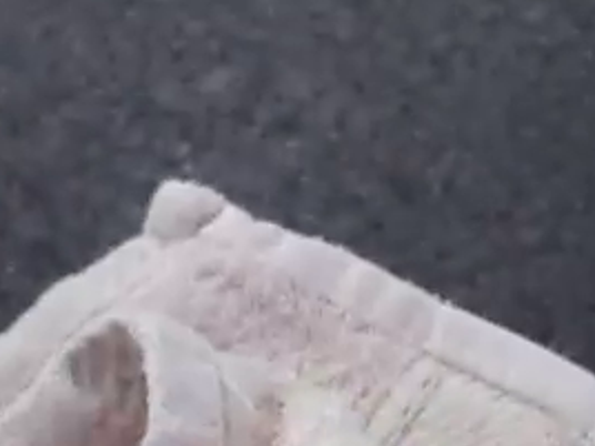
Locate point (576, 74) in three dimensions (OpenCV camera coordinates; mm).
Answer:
(58, -32, 245)

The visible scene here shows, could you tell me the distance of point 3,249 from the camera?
25.9 cm

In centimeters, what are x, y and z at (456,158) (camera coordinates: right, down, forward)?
(3.1, -1.3, 23.9)

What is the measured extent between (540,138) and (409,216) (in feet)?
0.102

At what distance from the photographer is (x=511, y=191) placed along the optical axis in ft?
0.759

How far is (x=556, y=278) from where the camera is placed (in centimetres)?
21.8

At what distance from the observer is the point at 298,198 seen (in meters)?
0.244

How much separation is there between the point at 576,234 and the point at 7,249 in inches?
4.71

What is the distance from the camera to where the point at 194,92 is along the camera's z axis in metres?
0.270

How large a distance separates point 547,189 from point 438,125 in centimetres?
2.8

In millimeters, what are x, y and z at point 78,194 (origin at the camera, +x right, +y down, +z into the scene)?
(-47, -7, 262)

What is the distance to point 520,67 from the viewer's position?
0.249 m

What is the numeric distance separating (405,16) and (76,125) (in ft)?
0.256

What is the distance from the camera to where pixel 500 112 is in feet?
0.799

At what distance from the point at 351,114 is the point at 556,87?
0.043 m

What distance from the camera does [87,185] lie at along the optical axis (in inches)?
10.34

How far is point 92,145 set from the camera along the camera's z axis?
0.270 meters

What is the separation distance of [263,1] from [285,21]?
0.010 metres
